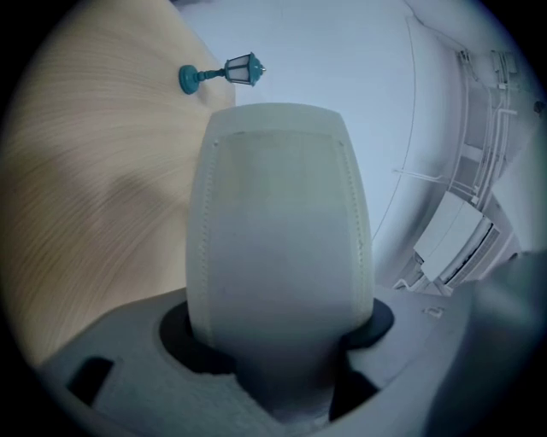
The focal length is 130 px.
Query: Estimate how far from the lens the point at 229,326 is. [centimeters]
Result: 5.5 cm.
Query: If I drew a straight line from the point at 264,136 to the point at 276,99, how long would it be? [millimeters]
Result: 847 mm.
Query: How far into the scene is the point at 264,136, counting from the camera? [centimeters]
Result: 7.3 cm.
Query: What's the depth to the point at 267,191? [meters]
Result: 0.068 m.
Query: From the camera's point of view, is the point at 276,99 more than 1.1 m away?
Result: No.
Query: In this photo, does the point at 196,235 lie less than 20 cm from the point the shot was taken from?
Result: Yes.
